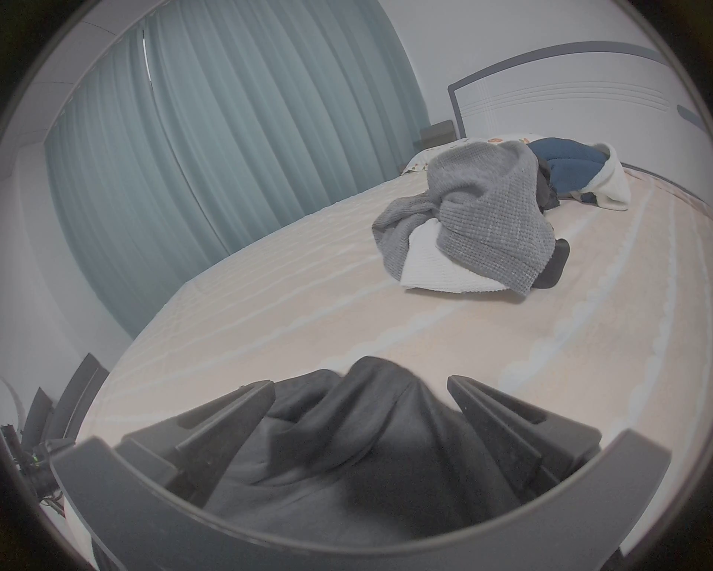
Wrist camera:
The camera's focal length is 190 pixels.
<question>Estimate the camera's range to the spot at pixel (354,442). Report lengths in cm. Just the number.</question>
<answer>8.6</answer>
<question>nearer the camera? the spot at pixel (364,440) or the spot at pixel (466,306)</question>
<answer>spot at pixel (364,440)</answer>
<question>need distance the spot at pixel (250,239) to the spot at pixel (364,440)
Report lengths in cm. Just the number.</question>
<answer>137.5</answer>
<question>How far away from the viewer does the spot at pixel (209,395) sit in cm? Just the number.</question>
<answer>16.3</answer>
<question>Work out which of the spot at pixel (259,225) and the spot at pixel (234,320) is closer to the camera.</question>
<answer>spot at pixel (234,320)</answer>
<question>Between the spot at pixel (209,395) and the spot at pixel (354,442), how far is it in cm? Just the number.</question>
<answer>18.3</answer>
